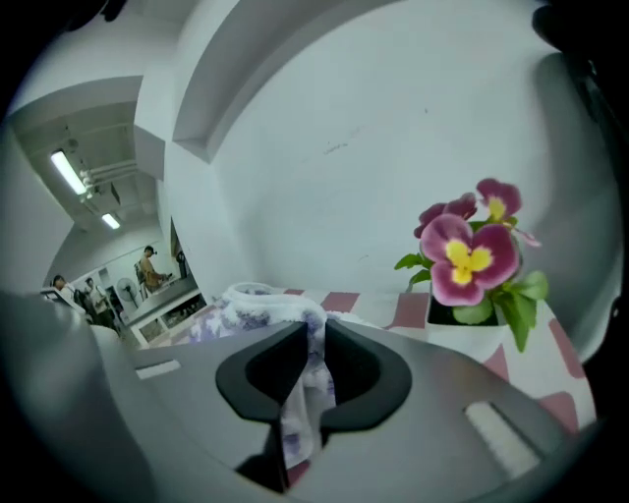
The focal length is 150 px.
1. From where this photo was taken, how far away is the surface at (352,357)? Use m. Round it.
~0.07 m
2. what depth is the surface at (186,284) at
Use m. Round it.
~1.27 m
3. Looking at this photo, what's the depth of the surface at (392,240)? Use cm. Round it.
~26 cm
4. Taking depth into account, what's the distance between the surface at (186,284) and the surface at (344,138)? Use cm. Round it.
~183 cm
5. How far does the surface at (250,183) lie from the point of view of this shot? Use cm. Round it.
~44 cm
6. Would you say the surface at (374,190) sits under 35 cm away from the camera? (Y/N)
Y
